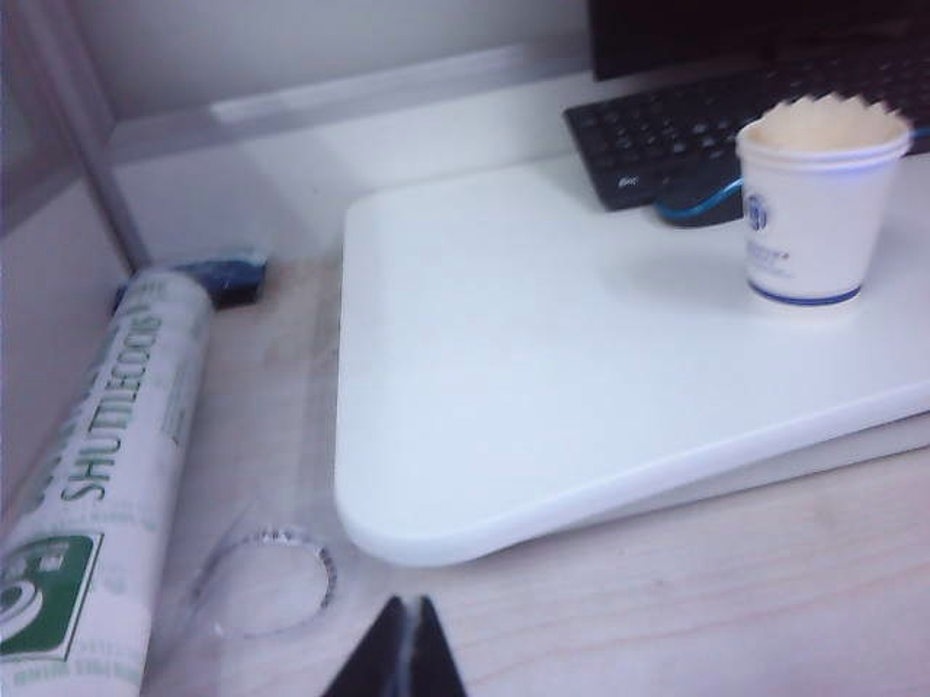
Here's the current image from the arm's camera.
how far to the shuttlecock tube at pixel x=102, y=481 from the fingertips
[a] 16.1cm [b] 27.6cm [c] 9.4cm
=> b
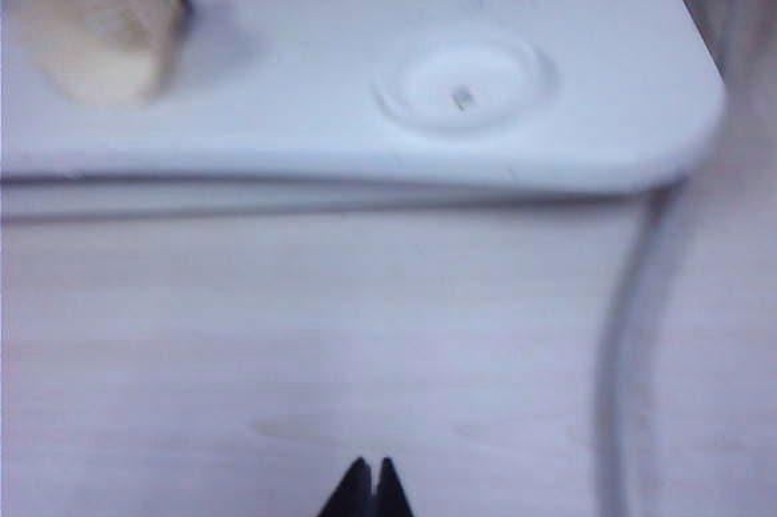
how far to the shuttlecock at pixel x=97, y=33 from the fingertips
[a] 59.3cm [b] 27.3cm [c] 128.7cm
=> b
